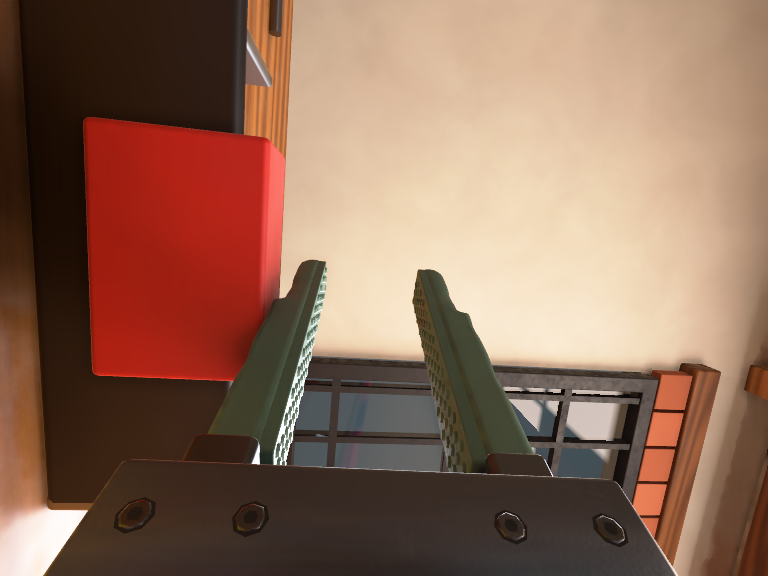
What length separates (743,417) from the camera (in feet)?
5.378

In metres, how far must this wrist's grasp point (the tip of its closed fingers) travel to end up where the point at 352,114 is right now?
1.241

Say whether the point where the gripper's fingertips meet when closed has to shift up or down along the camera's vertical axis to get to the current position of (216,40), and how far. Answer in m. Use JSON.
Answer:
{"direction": "up", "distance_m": 0.082}

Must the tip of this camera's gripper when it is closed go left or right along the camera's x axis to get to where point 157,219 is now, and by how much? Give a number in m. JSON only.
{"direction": "left", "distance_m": 0.059}

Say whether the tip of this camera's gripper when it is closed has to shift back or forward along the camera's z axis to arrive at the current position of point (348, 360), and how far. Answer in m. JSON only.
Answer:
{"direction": "forward", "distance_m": 1.205}

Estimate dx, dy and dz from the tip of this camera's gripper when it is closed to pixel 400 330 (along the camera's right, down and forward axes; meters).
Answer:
(0.068, 0.163, 1.239)

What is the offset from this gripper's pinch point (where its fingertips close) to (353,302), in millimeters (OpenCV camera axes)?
(-106, 56, 1202)

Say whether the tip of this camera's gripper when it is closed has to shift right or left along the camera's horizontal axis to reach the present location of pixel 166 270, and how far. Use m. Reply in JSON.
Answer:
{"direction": "left", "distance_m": 0.058}

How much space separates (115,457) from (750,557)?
2.355m

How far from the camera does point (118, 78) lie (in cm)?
12.6

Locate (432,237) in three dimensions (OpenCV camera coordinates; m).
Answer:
(0.177, -0.184, 1.359)

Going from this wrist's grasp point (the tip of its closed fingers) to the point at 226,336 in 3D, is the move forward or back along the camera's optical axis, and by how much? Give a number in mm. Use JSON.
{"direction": "back", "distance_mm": 54}

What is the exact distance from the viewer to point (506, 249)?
1.396 metres

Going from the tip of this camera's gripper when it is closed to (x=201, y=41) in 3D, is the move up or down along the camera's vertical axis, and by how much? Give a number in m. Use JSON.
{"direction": "up", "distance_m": 0.081}

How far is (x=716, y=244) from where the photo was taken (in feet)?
4.865

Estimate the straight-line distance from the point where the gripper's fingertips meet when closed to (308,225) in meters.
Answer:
1.187

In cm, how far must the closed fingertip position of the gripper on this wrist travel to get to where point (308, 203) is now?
119.0

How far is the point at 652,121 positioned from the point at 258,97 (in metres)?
1.519

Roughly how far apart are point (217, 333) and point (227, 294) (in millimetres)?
13

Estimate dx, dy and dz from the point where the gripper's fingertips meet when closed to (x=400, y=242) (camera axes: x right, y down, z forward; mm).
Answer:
(66, -162, 1182)
